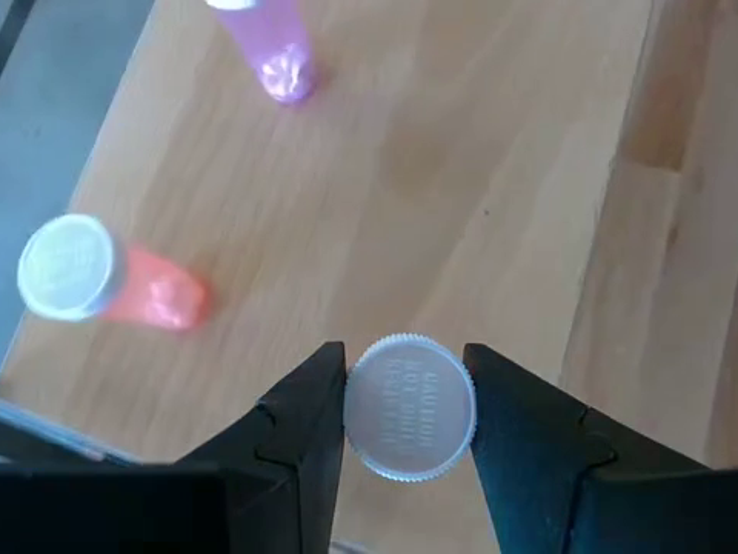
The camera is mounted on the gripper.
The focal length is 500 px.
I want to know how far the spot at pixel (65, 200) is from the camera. Around 1329mm.
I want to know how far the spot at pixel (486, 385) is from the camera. Around 88mm.
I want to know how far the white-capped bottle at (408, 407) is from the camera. Around 92mm.
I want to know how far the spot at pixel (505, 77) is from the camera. Around 186mm.
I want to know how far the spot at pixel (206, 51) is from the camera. Around 205mm.
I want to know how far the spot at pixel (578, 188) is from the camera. Around 175mm.
